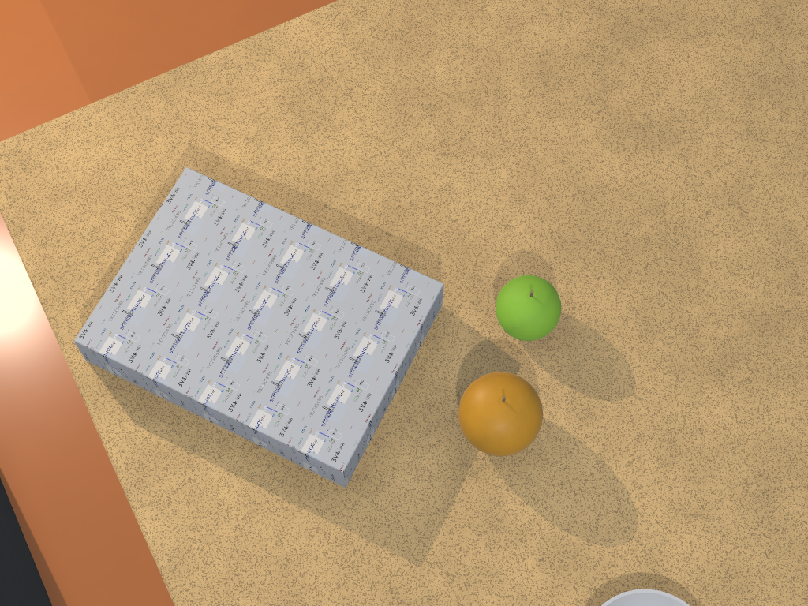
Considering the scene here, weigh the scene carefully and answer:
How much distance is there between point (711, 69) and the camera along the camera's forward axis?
1.407m

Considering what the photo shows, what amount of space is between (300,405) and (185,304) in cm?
15.4

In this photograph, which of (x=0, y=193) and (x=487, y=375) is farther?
(x=0, y=193)

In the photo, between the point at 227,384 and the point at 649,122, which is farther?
the point at 649,122

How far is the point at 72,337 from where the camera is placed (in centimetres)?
127.7

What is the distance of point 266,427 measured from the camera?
46.62 inches

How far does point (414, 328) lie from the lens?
1224 mm

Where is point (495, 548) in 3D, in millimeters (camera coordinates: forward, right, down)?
(1195, 85, 229)

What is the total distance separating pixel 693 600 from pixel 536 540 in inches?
5.97

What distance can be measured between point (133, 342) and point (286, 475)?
0.193 m

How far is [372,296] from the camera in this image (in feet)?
4.059

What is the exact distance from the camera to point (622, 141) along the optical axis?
1.370m

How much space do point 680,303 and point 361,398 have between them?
34.6 centimetres

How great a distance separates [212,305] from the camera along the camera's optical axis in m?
1.232

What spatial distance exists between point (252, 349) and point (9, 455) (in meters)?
0.831

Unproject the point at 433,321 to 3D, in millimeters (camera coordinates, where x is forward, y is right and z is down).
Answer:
(1286, 30, 19)

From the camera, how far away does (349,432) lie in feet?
3.881

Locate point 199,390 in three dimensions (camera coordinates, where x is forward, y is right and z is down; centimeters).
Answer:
(119.8, -19.2, 8.2)

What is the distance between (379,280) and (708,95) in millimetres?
436

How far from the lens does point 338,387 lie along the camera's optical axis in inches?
47.25
